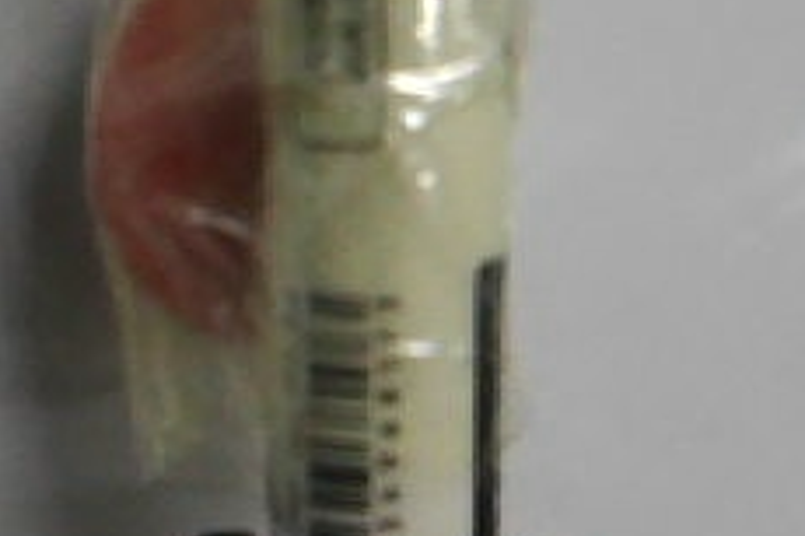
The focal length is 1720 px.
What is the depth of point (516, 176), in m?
0.146
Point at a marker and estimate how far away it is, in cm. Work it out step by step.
Position in the image: (393, 5)
Edges: (264, 248), (502, 248)
Apparent span = 502 - 264 = 238 px
Physical span ≈ 1.4 cm
Depth = focal length · physical span / apparent span = 1720 · 1.4 / 238 = 10.1 cm
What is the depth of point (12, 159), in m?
0.131
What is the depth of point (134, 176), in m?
0.112
